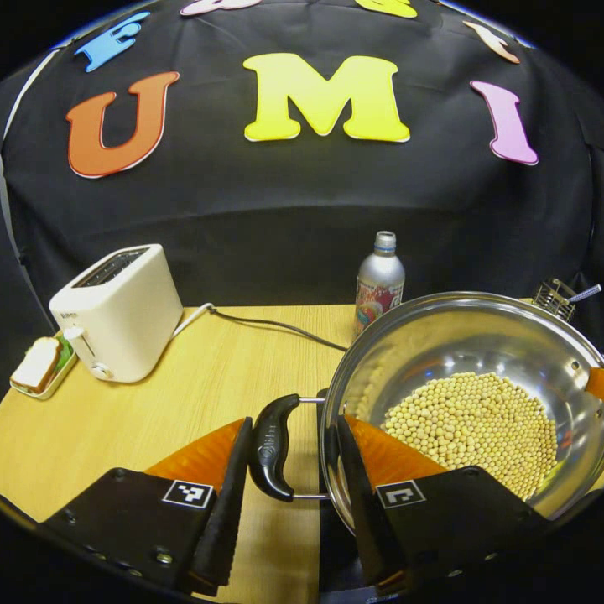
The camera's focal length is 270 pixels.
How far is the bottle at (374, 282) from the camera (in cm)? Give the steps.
Real size ≈ 5.7 cm
Edge pixels: (356, 281), (403, 284)
Size in pixels = √((403 − 356)² + (284 − 281)²) = 47 px
Depth = focal length × real size ÷ size in pixels = 270 × 5.7 ÷ 47 = 32.7 cm
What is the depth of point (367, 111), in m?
0.388
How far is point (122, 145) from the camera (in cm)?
36.7
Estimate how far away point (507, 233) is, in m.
0.500
